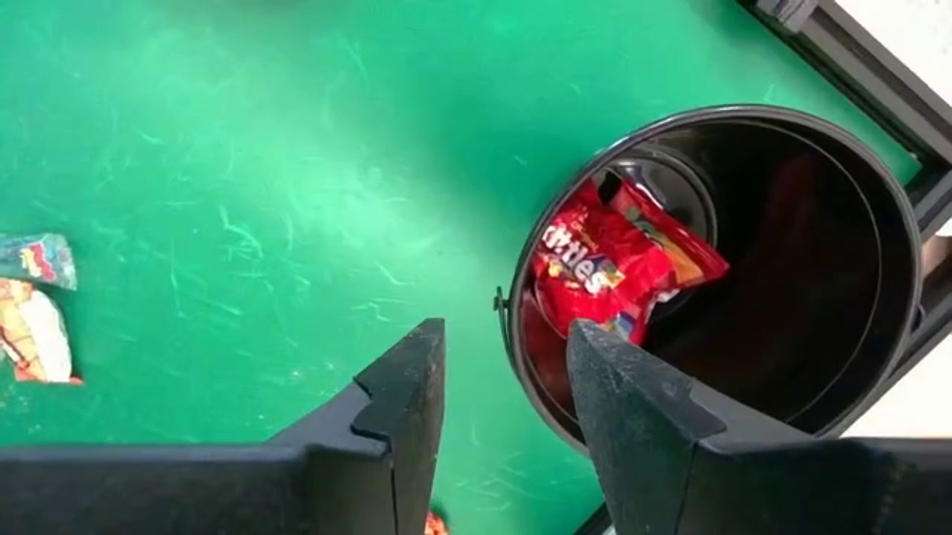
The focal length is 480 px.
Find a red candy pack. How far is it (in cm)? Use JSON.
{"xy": [619, 254], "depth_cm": 23.6}
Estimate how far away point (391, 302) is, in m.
0.30
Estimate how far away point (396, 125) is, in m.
0.27
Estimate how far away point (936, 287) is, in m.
0.28
